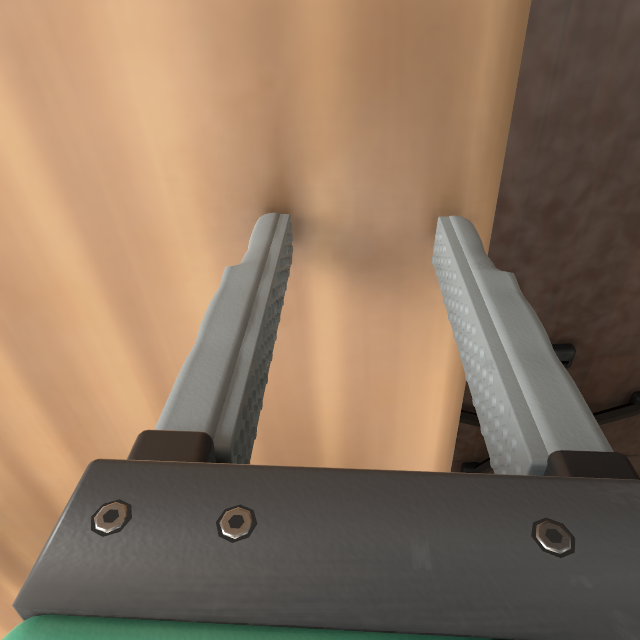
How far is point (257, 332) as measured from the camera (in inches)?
4.19

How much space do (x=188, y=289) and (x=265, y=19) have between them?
9.8cm

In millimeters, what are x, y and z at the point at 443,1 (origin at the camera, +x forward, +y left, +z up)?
(128, -33, 84)

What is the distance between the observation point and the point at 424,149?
0.501ft

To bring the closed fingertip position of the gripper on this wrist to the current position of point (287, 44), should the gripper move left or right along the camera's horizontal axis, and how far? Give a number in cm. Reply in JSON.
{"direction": "left", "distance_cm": 2.4}

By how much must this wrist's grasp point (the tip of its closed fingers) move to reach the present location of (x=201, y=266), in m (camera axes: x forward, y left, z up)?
(0.017, 0.059, -0.008)

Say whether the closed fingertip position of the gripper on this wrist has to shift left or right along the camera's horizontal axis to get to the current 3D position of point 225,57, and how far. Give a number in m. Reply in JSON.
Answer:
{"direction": "left", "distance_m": 0.041}

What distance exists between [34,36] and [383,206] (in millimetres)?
113

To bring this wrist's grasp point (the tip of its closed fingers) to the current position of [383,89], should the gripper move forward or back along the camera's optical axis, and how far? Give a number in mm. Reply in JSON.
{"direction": "back", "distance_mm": 24}

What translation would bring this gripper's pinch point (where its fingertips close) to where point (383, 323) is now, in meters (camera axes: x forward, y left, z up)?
(0.033, -0.012, -0.030)

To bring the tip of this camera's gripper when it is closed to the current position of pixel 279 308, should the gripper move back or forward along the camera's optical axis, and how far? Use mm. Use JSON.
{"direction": "back", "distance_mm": 28}

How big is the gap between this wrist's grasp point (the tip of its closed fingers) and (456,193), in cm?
3.4

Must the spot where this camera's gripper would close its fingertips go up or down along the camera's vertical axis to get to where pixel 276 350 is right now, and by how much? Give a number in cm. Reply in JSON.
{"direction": "down", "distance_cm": 4.2}

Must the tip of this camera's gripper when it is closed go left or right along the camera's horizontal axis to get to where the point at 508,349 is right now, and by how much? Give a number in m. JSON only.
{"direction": "right", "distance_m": 0.025}

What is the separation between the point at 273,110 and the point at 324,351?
0.10 metres

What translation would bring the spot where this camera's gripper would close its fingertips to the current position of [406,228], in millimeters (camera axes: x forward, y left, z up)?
(5, -16, 4)

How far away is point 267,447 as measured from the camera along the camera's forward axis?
254 mm

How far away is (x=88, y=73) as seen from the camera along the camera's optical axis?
0.14 meters

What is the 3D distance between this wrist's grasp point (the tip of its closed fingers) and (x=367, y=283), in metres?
0.03

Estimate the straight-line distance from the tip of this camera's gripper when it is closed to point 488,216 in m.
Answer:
0.05
